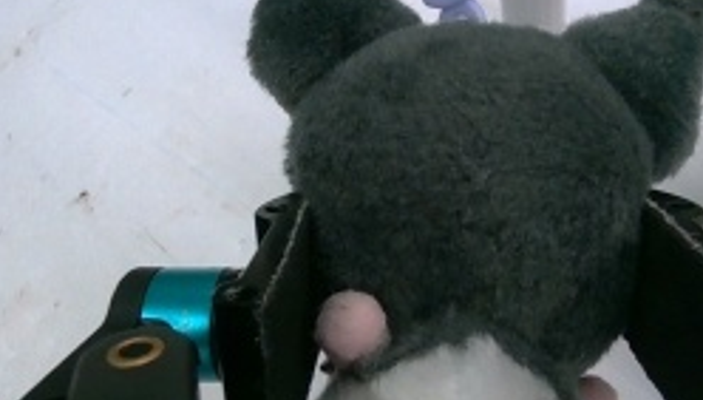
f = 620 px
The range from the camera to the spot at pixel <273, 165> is 0.27 m.
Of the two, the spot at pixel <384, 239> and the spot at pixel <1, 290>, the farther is the spot at pixel <1, 290>.
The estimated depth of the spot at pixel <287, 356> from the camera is 0.08 m.
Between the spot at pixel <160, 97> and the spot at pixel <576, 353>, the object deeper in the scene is the spot at pixel <160, 97>.
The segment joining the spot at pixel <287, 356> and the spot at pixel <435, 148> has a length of 0.03 m.
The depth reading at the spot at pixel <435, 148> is 0.08 m.
